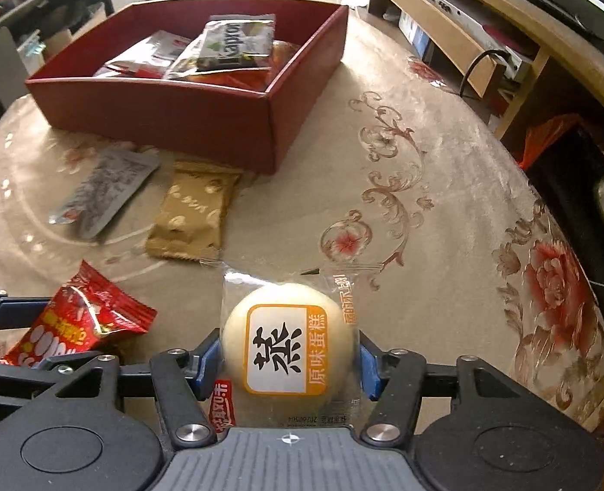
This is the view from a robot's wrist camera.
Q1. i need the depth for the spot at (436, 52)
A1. 56.6 centimetres.

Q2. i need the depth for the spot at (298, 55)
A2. 18.6 centimetres.

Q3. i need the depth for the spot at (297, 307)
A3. 11.5 centimetres.

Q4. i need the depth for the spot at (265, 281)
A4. 13.0 centimetres.

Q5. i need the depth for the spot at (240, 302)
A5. 12.0 centimetres.

